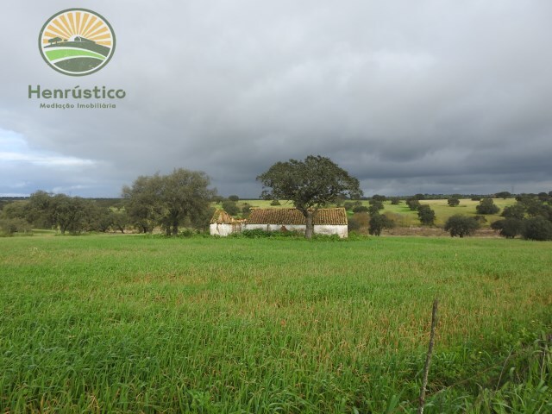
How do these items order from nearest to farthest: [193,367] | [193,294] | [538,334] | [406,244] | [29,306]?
[193,367] → [538,334] → [29,306] → [193,294] → [406,244]

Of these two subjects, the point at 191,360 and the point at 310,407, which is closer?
the point at 310,407

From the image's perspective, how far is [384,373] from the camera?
4168mm

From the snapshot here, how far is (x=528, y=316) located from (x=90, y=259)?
60.1 ft

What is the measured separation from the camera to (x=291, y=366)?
4.20m

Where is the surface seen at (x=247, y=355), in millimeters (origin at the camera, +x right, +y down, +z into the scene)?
(-427, 2267, 4379)

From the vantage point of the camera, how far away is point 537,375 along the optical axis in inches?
157

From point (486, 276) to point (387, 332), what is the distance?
986 cm

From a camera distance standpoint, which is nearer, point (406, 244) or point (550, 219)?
point (406, 244)

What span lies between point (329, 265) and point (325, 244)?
14665 millimetres

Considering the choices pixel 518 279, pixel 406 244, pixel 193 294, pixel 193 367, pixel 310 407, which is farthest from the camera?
pixel 406 244

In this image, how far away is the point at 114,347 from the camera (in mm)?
4426

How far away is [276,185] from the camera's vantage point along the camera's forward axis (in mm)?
36625

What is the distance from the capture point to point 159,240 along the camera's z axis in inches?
1367

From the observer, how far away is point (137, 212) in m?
46.3

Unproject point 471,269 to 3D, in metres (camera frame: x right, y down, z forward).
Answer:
(9.45, 3.02, 13.90)

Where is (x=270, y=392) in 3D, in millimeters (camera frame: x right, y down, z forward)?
(-70, 2294, 3562)

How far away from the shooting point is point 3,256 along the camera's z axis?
52.1ft

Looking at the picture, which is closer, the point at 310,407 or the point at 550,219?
the point at 310,407

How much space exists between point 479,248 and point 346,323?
27172mm

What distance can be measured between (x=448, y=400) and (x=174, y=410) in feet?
10.6

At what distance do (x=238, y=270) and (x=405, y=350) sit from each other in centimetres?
847

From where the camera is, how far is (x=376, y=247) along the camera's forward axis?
25516 millimetres
